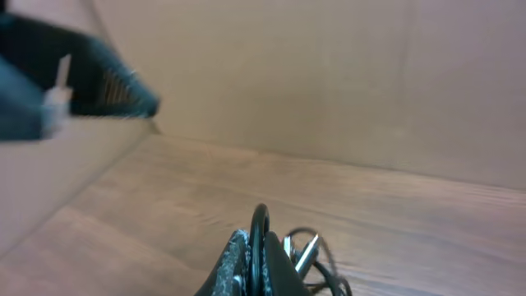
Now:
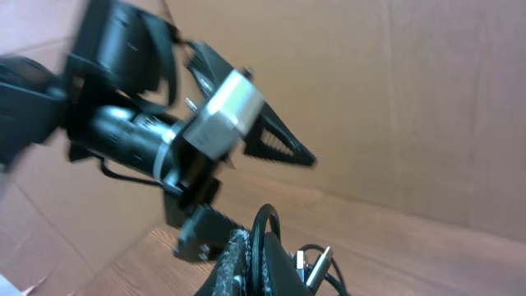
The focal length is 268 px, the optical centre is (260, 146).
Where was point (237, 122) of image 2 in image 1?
moved
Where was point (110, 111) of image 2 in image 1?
moved
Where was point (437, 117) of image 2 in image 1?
[368, 58]
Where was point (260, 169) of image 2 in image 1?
[190, 133]
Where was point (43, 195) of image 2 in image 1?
out of view
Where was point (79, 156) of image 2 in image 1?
moved
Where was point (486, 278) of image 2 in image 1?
[408, 211]
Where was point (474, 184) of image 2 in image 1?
[399, 126]
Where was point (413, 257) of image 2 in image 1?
[347, 203]
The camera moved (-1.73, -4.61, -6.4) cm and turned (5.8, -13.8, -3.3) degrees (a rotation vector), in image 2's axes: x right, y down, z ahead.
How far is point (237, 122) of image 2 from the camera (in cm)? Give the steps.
Match in image 1: it moved, so can't triangulate
Estimated depth ≈ 14.9 cm
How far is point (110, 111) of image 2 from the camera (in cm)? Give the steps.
Match in image 1: it moved, so can't triangulate
Estimated depth ≈ 21.1 cm
